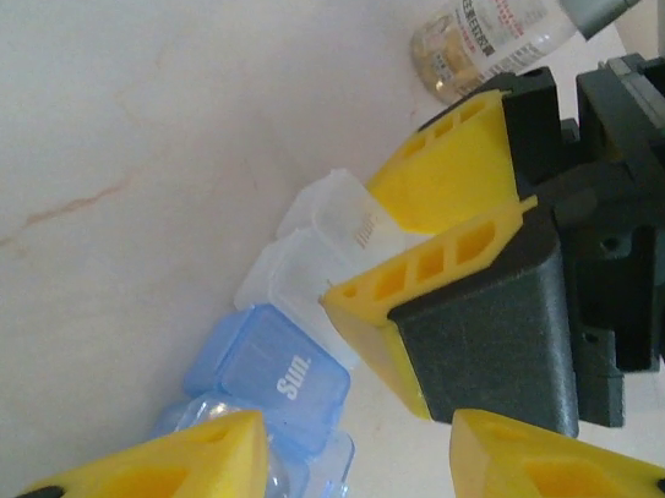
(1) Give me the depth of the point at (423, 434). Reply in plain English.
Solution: The point at (423, 434) has a depth from the camera of 0.182m.
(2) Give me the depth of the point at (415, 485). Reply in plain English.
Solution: The point at (415, 485) has a depth from the camera of 0.173m.
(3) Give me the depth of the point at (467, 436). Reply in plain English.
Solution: The point at (467, 436) has a depth from the camera of 0.083m.
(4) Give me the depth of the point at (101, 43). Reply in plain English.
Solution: The point at (101, 43) has a depth from the camera of 0.148m.
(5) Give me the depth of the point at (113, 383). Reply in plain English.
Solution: The point at (113, 383) has a depth from the camera of 0.122m.
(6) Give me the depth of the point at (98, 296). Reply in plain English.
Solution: The point at (98, 296) has a depth from the camera of 0.126m.
